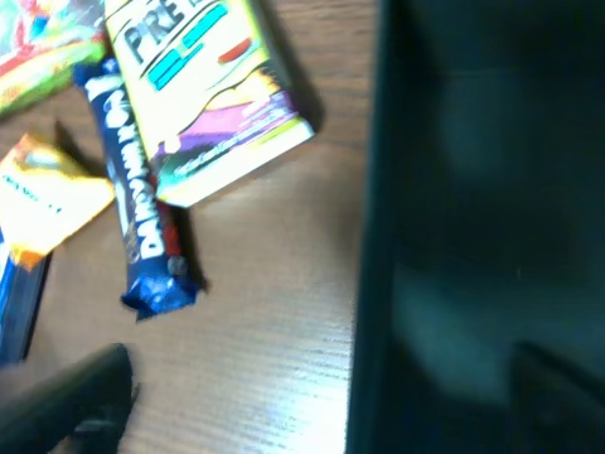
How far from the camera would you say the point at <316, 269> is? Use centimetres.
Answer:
19.3 centimetres
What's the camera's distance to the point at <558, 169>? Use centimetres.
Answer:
16.4 centimetres
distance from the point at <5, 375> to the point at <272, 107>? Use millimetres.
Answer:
226 millimetres
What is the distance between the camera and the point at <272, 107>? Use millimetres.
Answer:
178 millimetres
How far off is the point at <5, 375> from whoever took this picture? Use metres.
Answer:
0.247 metres
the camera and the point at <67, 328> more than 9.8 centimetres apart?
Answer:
Yes
